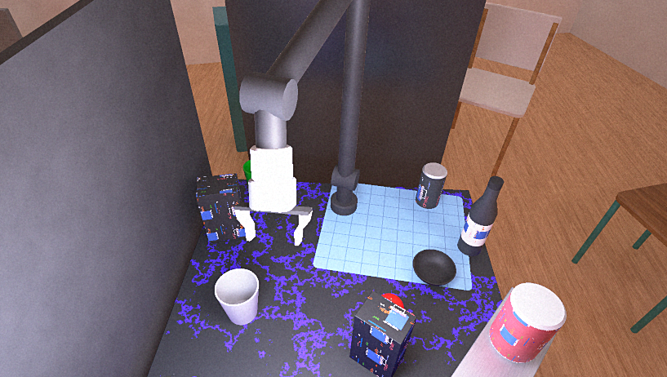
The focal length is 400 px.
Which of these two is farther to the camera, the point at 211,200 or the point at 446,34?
the point at 446,34

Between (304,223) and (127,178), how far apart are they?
368 mm

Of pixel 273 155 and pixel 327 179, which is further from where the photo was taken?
pixel 327 179

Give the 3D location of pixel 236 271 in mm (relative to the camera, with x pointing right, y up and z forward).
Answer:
(-204, -174, 831)

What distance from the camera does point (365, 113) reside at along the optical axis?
1416 millimetres

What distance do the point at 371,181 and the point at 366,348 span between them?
966mm

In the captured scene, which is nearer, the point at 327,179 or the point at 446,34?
the point at 446,34

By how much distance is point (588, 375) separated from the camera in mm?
1567

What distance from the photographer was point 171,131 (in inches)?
35.05

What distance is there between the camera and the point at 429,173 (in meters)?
1.04

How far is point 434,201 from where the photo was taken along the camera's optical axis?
43.02 inches

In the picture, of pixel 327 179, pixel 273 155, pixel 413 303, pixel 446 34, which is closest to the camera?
pixel 273 155

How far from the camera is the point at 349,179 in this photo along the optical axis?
1.00 m

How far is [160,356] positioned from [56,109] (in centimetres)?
51.3

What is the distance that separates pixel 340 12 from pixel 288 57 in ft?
0.47

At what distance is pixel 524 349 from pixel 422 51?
95.8cm

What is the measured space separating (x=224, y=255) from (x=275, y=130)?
536 mm

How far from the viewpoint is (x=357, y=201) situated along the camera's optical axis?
1084 millimetres

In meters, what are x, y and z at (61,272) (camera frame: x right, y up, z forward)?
(-0.380, -0.117, 0.555)

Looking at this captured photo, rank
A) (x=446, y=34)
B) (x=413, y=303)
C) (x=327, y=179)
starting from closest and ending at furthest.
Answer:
(x=413, y=303) → (x=446, y=34) → (x=327, y=179)

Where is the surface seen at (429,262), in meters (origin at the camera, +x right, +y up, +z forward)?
(0.236, -0.182, 0.973)

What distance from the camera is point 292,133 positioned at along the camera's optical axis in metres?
1.49

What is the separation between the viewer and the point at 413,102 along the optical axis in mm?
1379
